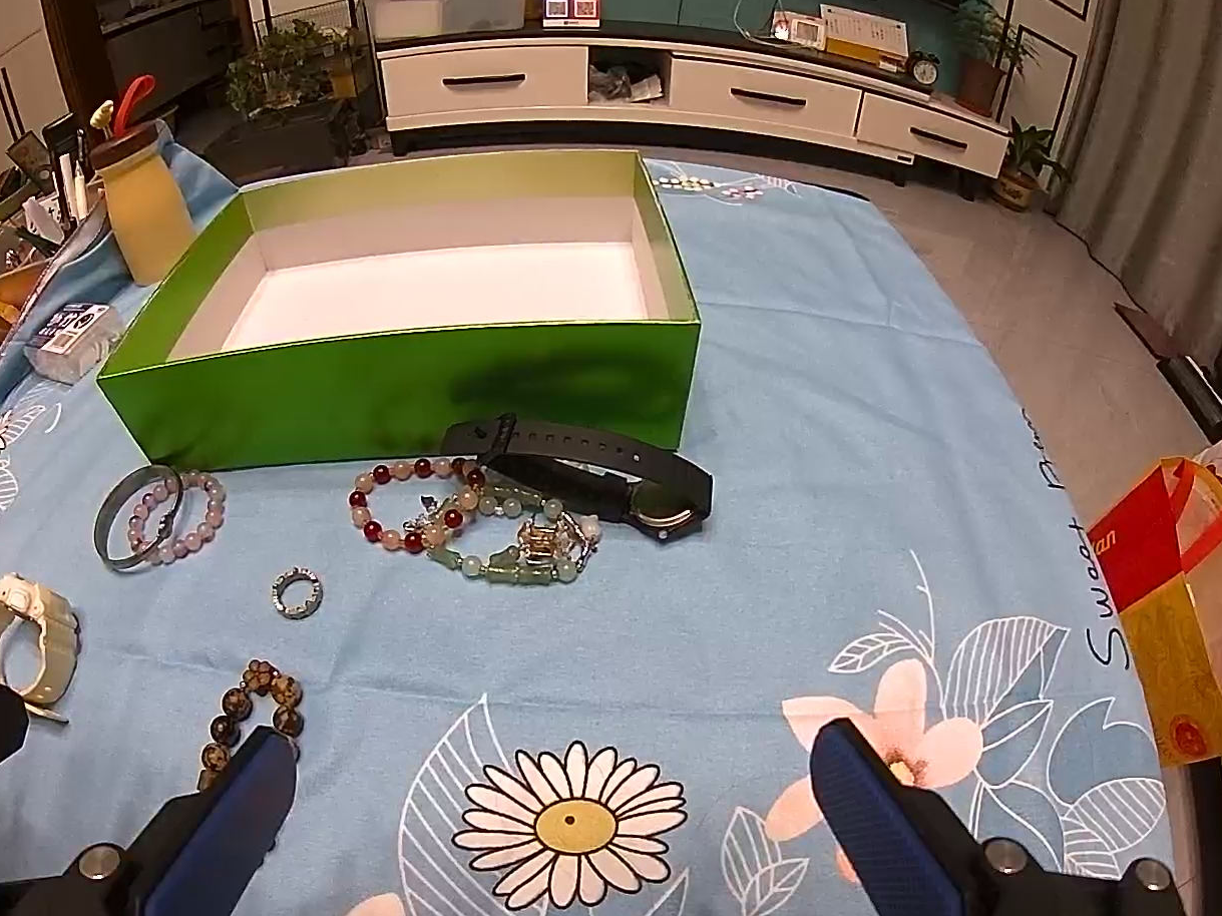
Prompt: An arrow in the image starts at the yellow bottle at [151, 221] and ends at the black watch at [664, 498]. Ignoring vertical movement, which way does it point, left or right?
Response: right

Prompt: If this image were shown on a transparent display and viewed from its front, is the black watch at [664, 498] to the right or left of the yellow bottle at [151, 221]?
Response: right

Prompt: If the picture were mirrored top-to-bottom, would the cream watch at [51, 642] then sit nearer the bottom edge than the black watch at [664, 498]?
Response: no

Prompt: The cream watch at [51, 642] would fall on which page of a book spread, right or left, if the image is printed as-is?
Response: left

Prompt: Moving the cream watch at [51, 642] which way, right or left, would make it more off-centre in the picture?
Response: left

